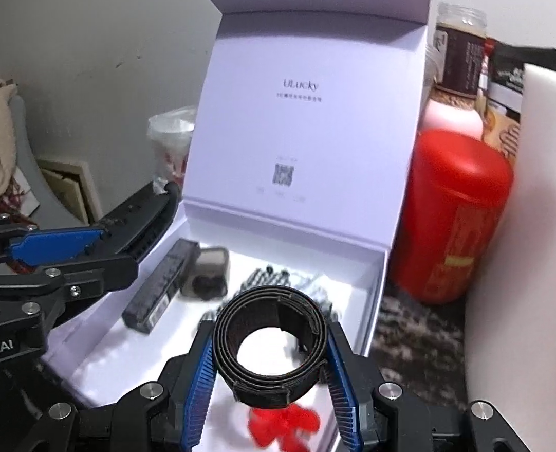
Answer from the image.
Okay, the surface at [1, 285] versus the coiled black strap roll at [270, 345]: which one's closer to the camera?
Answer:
The surface at [1, 285].
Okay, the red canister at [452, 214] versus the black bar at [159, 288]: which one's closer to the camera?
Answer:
The red canister.
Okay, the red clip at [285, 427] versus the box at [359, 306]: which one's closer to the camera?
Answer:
The red clip.
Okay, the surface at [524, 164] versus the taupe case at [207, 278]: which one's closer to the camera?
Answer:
The surface at [524, 164].
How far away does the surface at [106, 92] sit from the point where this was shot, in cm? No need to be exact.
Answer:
62 cm.
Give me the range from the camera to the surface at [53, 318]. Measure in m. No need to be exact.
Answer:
0.09 m.
